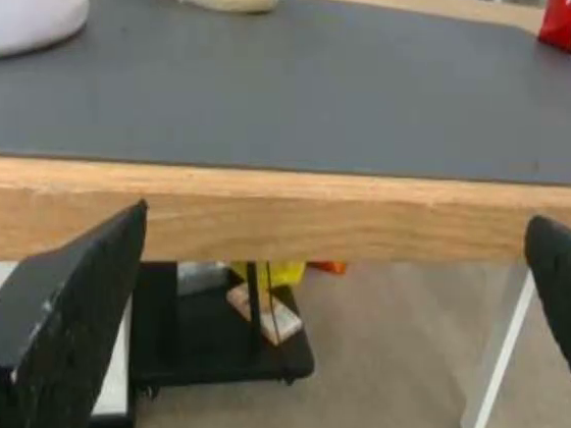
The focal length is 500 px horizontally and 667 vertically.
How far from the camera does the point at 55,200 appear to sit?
6.73 inches

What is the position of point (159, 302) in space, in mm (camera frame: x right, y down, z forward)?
(-338, 179, 1337)

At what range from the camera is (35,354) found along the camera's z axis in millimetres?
79

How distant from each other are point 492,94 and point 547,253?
24.3 cm

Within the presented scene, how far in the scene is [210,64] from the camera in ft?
0.958

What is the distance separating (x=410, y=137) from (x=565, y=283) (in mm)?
143

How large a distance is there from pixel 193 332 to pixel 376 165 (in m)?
1.126

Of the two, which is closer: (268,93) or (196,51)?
(268,93)

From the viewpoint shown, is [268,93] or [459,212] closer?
[459,212]

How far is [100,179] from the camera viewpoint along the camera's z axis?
0.576ft

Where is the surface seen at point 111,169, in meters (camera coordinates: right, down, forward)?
(-0.063, -0.012, 0.183)

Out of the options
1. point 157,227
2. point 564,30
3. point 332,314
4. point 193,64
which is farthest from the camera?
point 332,314

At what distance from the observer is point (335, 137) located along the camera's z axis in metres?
0.235

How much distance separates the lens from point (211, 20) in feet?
1.242

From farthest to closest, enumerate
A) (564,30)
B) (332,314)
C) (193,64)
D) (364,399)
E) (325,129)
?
1. (332,314)
2. (364,399)
3. (564,30)
4. (193,64)
5. (325,129)

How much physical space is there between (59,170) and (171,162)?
0.039 metres

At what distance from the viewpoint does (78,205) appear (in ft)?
0.568

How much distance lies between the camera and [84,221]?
17.6 cm

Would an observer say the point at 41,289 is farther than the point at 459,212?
No

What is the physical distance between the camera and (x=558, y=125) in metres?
0.305

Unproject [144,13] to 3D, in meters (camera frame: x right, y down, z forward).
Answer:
(-0.102, -0.108, 0.363)

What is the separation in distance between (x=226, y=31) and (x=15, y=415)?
1.010 feet

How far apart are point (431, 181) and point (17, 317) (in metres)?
0.171
